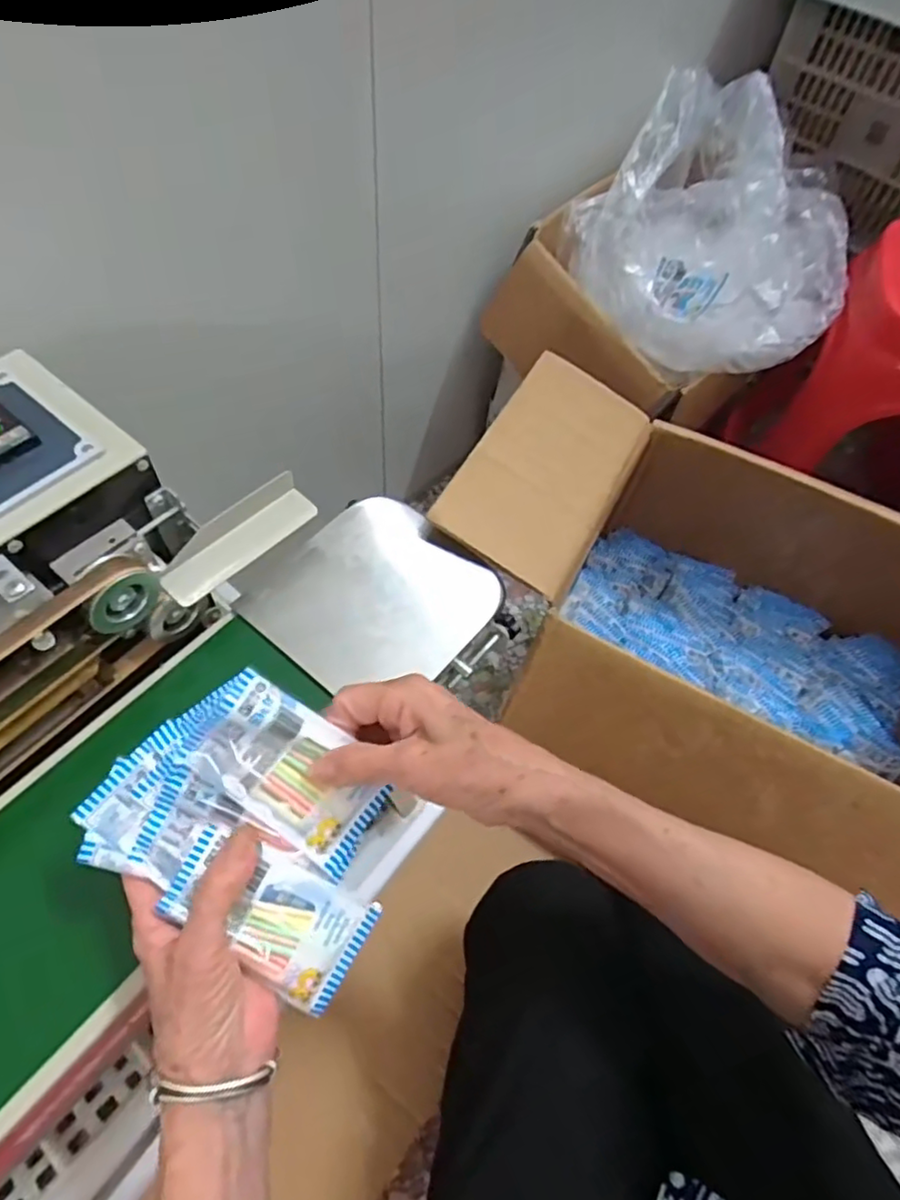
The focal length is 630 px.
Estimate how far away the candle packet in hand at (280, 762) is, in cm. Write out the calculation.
Opposite edges: (211, 696), (380, 809)
Real span ~ 10.6 cm
Span in pixels = sqrt((380 - 211)**2 + (809 - 696)**2) = 203 px
Depth = focal length * real span / span in pixels = 630 * 10.6 / 203 = 32.9 cm
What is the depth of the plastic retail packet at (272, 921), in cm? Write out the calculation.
Opposite edges: (180, 867), (352, 965)
Real span ~ 10.5 cm
Span in pixels = sqrt((352 - 180)**2 + (965 - 867)**2) = 198 px
Depth = focal length * real span / span in pixels = 630 * 10.5 / 198 = 33.4 cm
